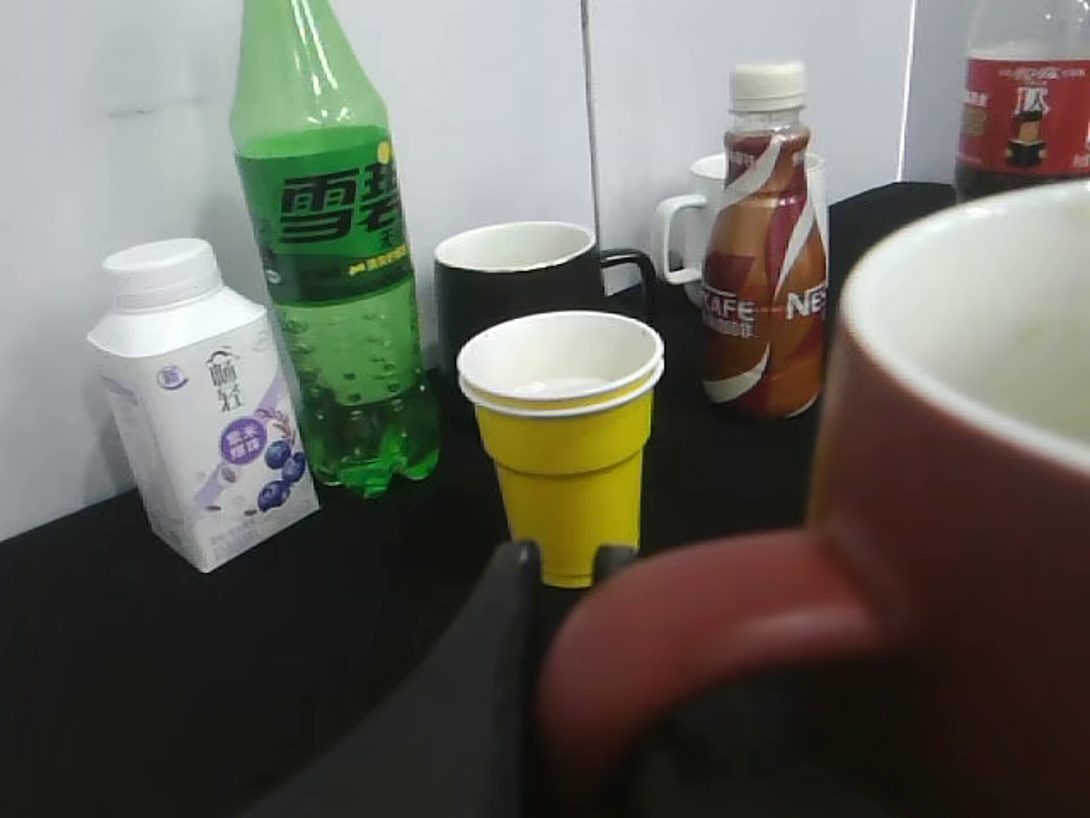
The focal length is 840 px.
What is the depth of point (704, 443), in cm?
38.1
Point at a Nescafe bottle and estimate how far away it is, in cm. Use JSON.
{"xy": [767, 254], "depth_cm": 36.8}
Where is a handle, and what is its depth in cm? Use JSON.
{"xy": [668, 212], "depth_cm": 49.9}
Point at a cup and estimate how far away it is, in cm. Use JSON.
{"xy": [566, 455], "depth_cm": 27.4}
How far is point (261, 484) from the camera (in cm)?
33.1
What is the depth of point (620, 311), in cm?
53.0
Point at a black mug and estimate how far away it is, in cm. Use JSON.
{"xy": [508, 271], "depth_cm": 36.9}
